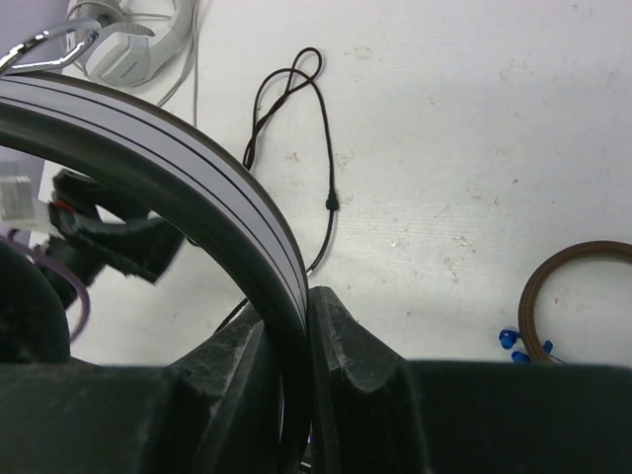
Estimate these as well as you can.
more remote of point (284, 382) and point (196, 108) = Point (196, 108)
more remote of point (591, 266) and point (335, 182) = Point (335, 182)
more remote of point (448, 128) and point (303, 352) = Point (448, 128)
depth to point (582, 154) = 44.5 centimetres
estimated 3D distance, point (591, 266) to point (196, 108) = 55.6 centimetres
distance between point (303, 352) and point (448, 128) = 45.5 centimetres
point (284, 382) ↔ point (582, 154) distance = 45.8 centimetres
